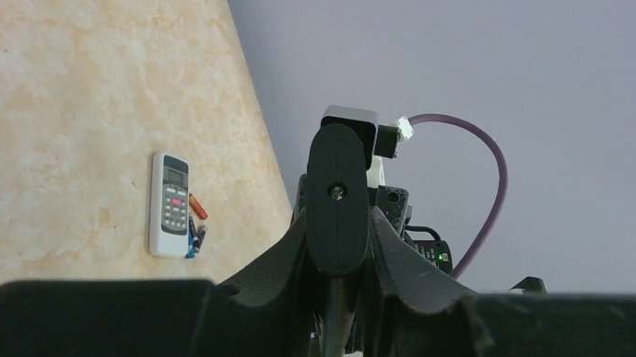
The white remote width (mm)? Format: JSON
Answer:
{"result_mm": 47}
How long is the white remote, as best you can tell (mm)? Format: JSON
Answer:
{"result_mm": 134}
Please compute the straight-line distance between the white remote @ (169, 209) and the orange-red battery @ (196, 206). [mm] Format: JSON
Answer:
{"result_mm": 66}
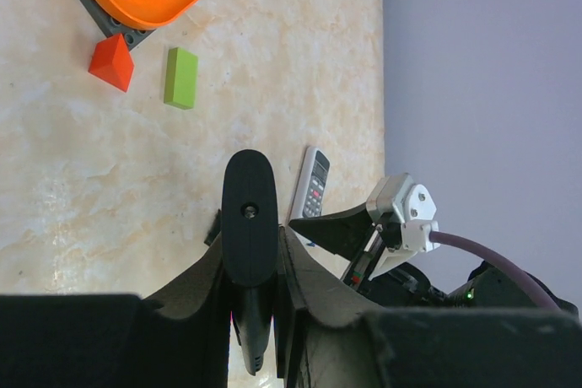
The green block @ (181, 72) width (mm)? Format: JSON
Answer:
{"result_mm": 28}
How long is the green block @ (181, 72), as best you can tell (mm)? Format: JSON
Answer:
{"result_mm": 54}
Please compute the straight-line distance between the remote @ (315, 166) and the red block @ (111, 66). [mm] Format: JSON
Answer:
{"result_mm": 322}
